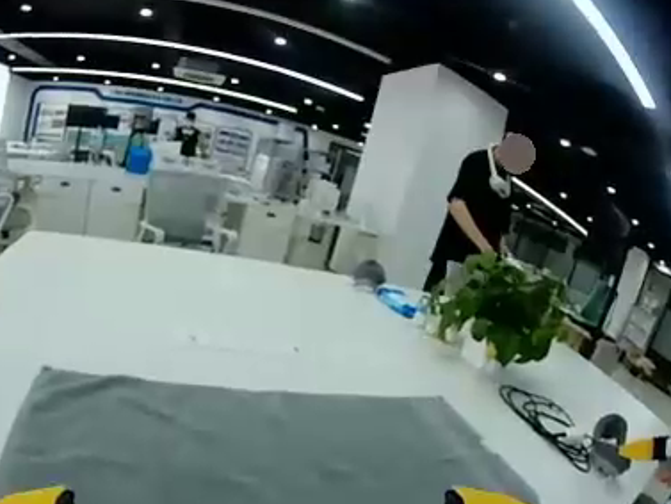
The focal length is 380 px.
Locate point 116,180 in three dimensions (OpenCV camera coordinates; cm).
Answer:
(-156.3, -58.9, 241.6)

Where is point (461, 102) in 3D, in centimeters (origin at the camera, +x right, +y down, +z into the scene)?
(135.6, -160.1, 361.5)

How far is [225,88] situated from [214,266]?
621.3 cm

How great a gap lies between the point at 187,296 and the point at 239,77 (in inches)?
254.01

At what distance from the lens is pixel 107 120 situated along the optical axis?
16.102 feet

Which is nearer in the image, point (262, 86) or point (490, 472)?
point (490, 472)

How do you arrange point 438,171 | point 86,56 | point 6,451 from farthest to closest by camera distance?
point 86,56 > point 438,171 > point 6,451

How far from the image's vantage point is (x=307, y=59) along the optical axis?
5032mm

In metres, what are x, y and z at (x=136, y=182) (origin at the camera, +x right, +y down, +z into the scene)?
(-1.414, -0.561, 2.459)

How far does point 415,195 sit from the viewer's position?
11.533 feet

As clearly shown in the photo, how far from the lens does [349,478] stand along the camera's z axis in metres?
0.401

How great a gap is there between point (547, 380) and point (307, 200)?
297.0 cm

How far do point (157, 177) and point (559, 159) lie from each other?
4.941 m

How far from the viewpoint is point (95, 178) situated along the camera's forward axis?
235.3cm

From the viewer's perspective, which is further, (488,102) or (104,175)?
(488,102)

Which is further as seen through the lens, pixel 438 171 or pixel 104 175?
pixel 438 171

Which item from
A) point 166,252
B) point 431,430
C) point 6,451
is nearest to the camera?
point 6,451

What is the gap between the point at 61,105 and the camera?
5309 mm

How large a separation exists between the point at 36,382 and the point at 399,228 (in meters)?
3.315

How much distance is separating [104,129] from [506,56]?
216.55 inches

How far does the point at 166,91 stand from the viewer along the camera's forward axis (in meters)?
6.003

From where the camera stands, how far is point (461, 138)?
11.977ft

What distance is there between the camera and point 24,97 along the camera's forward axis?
4909 millimetres
